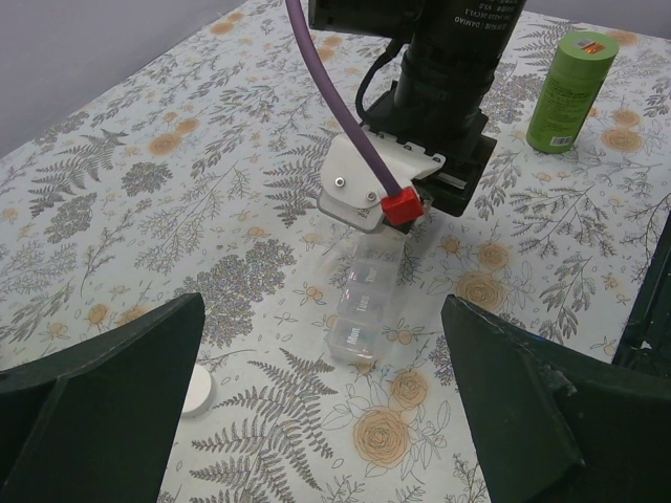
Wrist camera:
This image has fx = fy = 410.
(1) What's the sideways correction so the jaws line up with the white round cap, in cm?
Solution: 9.9 centimeters to the left
(2) how far till the fingertips are even with the bottle @ column 585, row 55
(Unit: cm)
Solution: around 28.6 centimeters
(3) How far do I need to slide sideways to line up with the bottle @ column 585, row 55, in cm?
Solution: 22.8 centimeters to the right
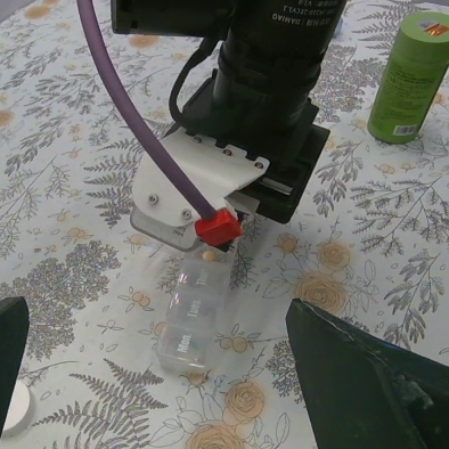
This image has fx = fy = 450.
(4) What's the sideways correction so the jaws line up with the bottle @ column 427, row 38, in cm?
Solution: 21.8 centimeters to the right
(5) how far till the fingertips are even with the bottle @ column 427, row 38
(Unit: cm)
Solution: around 28.9 centimeters
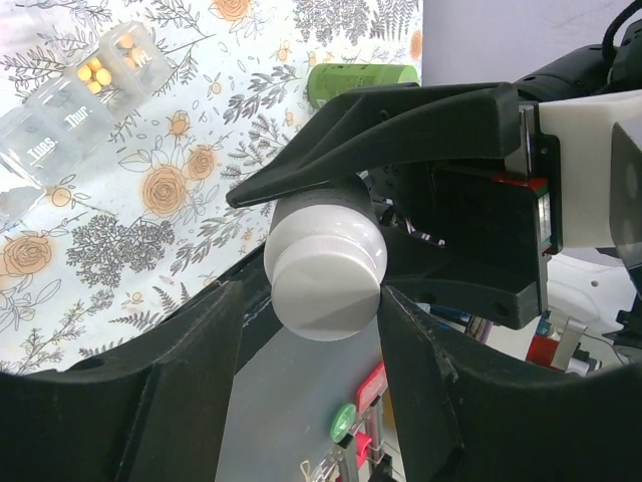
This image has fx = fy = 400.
(6) What's the sideways correction so the jaws line up with the small green bottle @ column 331, row 79, in cm?
Solution: 1.8 centimeters to the right
(7) how far till the fingertips are even with the small green bottle @ column 331, row 79
(Unit: cm)
Solution: around 30.8 centimeters
